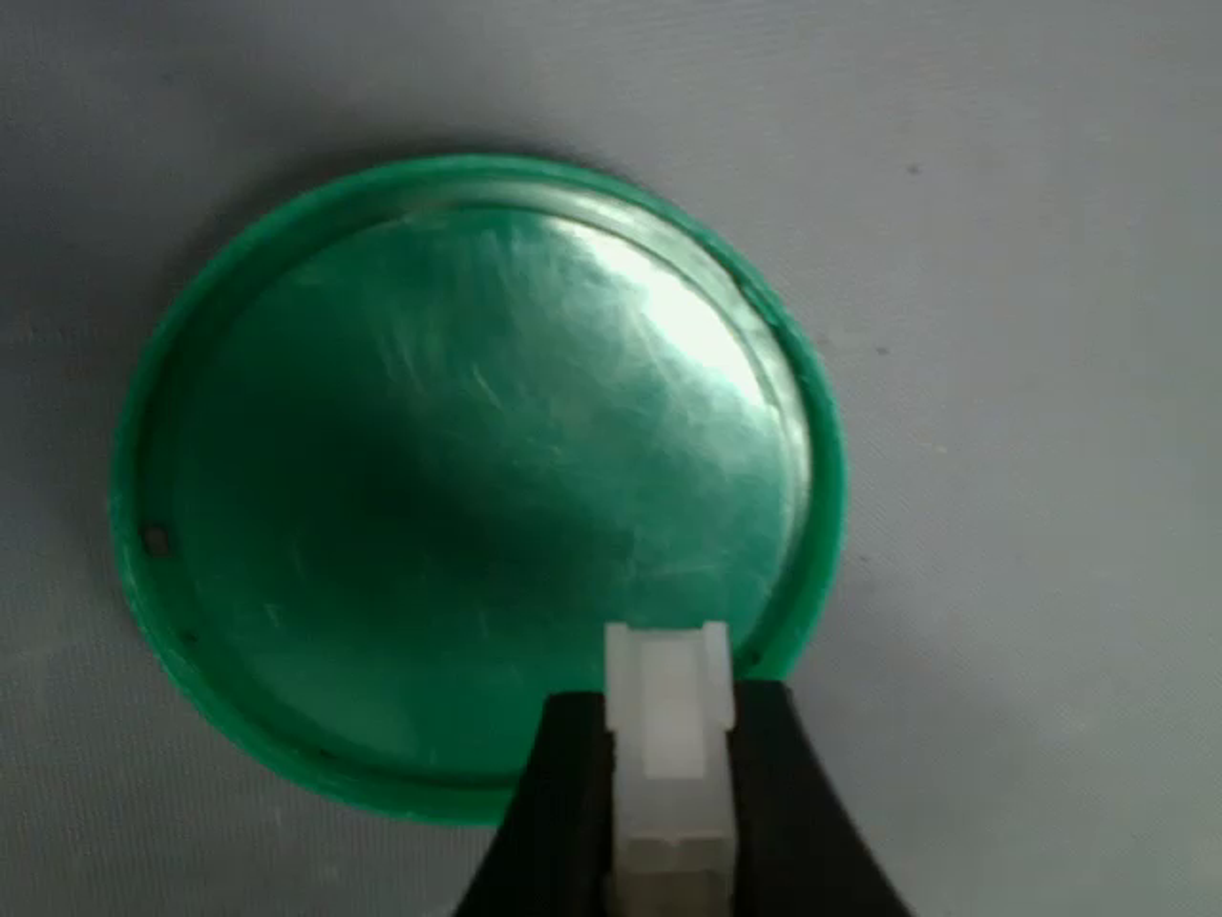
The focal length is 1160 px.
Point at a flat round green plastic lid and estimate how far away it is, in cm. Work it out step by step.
Location: (478, 476)
Edges: (145, 638), (786, 311)
Size in the image = √((786 - 145)² + (638 - 311)²) = 720 px
Physical size ≈ 8.7 cm
Depth = focal length · physical size / size in the image = 1160 · 8.7 / 720 = 14.0 cm
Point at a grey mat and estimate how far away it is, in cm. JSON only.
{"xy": [1032, 285], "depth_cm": 14.7}
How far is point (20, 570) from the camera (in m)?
0.143
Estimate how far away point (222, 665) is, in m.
0.147
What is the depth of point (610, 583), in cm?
15.1
